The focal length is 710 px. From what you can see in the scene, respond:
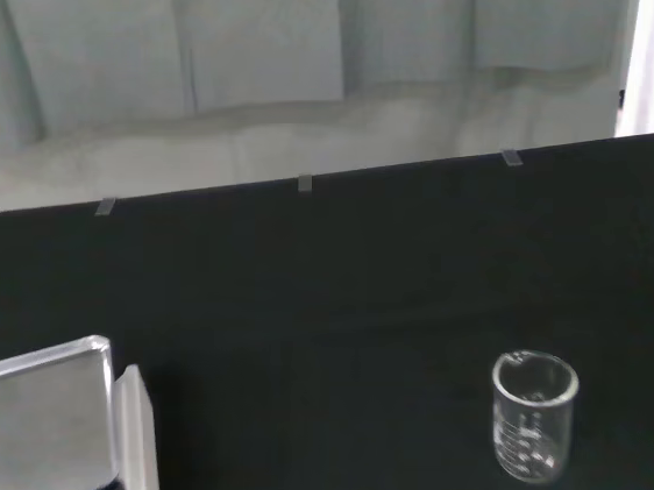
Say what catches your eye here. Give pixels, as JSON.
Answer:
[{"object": "beaker", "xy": [533, 418]}]

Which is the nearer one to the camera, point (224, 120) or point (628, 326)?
point (628, 326)

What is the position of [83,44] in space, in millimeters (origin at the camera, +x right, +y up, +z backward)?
(-362, 298, -1073)

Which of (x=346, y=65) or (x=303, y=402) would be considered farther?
(x=346, y=65)

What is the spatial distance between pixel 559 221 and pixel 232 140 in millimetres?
606

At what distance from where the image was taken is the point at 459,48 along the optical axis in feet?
3.623

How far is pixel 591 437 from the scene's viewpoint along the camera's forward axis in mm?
523

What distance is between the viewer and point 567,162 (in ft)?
2.887

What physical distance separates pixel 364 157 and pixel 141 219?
0.459m

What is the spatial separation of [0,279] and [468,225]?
20.53 inches

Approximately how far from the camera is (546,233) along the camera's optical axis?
29.85 inches

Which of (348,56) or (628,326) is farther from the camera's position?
(348,56)

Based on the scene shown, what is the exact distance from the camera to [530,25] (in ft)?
3.565

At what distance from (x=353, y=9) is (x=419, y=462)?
75.3cm

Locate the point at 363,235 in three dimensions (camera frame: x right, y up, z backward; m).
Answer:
(0.041, 0.010, -0.793)

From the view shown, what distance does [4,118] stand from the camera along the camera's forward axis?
1.089 meters

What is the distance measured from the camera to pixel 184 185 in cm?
123.5

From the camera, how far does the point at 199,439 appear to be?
0.566 metres
